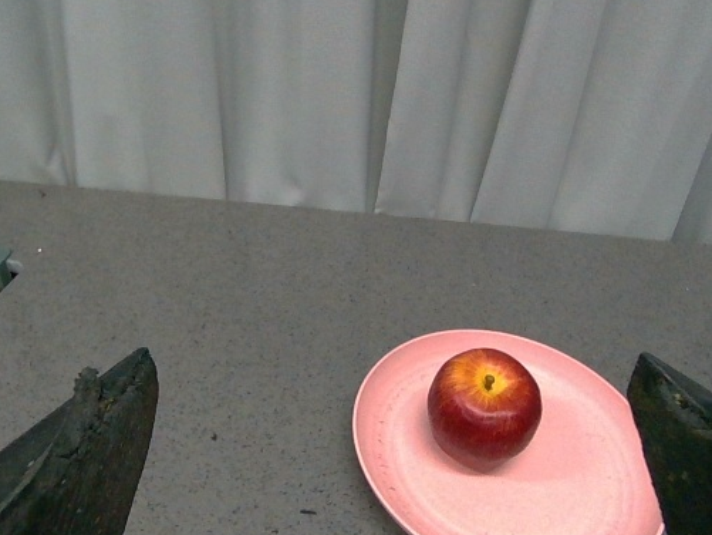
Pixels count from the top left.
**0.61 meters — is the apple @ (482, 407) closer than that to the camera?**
Yes.

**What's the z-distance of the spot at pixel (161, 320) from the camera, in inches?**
Approx. 21.5 inches.

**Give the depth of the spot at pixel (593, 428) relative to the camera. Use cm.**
Approx. 46.2 centimeters.

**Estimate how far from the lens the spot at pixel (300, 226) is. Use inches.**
Approx. 28.4 inches.

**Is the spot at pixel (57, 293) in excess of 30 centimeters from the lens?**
Yes.

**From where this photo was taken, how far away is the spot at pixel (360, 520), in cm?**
Approx. 38.4 centimeters.

